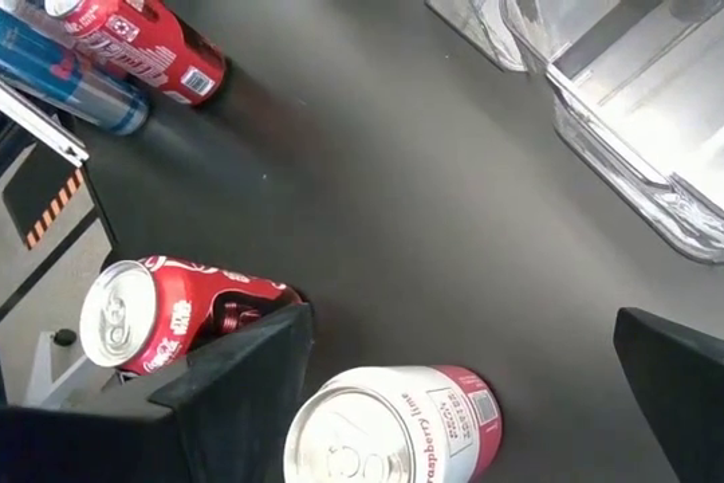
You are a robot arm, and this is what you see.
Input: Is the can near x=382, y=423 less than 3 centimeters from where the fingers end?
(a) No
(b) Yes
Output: a
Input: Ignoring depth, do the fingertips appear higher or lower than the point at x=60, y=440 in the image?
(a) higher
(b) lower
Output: a
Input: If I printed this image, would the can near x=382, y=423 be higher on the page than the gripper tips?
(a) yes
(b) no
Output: b
